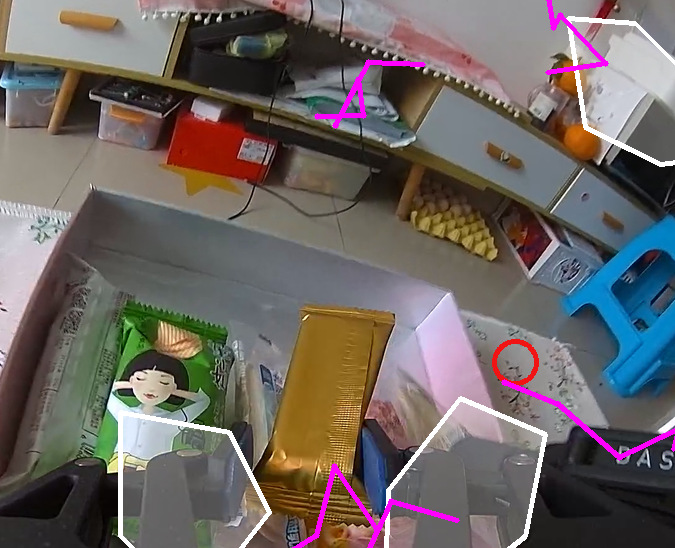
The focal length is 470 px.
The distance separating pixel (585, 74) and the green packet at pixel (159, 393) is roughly 51 inches.
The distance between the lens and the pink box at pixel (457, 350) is 12 inches.
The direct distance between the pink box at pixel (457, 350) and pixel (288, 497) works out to 8 inches.
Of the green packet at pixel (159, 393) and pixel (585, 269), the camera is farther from pixel (585, 269).
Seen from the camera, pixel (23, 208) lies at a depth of 10 inches.
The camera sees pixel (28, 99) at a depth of 32 inches.
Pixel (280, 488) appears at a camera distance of 5 inches.
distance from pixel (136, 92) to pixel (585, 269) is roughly 52 inches
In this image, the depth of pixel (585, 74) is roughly 41 inches.
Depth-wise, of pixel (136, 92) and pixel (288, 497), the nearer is pixel (288, 497).
